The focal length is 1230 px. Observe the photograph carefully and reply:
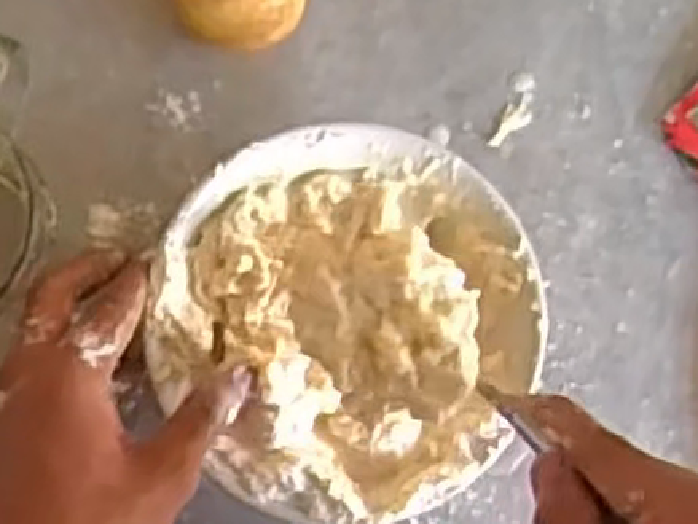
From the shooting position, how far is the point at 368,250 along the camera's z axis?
409 mm

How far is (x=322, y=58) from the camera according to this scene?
53.5 cm

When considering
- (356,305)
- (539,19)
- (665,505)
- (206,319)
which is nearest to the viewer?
(665,505)

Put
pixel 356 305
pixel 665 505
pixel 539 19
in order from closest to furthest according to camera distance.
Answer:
1. pixel 665 505
2. pixel 356 305
3. pixel 539 19

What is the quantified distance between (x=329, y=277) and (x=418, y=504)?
0.12 meters

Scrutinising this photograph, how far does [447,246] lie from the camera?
1.667 ft

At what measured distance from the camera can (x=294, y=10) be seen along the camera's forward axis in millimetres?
501

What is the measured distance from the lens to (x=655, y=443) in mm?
551

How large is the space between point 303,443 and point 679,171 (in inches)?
8.21

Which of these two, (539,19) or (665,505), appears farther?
(539,19)

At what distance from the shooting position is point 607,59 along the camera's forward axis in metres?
0.55

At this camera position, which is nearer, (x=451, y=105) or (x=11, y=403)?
(x=11, y=403)

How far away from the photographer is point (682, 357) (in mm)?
560

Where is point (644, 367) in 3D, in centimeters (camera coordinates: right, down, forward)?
(13.3, 4.8, 55.4)

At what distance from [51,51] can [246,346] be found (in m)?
0.15

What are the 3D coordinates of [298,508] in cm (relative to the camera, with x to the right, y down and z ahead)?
(-2.0, 9.8, 47.8)

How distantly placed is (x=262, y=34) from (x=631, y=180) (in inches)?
6.93

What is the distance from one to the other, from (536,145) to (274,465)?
0.18 m

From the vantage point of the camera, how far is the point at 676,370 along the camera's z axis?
0.56 m

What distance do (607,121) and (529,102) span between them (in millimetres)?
36

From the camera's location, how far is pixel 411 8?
0.54 metres

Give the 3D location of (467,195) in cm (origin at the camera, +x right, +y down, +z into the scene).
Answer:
(4.7, -2.6, 49.2)

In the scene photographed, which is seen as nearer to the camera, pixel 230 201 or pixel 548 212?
pixel 230 201
